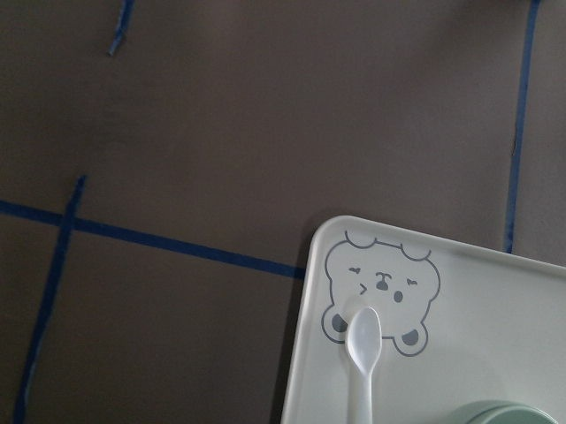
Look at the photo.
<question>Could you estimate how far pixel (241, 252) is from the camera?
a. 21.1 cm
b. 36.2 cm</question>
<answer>b. 36.2 cm</answer>
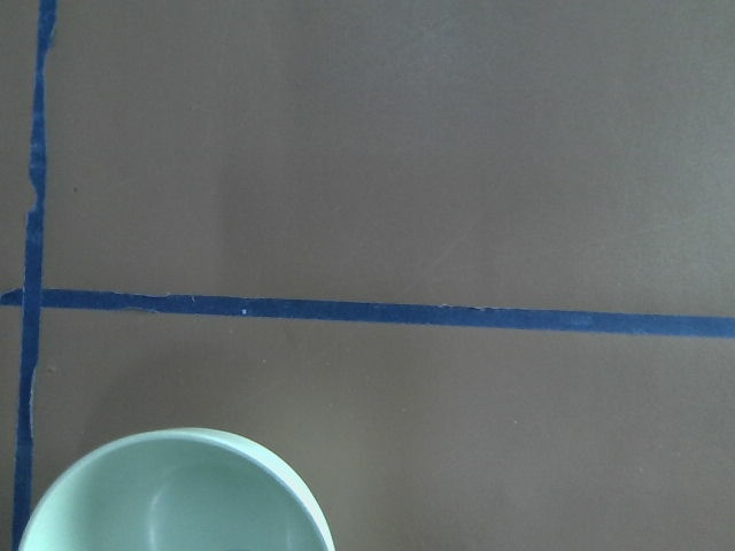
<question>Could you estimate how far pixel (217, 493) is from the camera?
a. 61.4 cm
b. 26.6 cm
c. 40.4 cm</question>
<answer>b. 26.6 cm</answer>
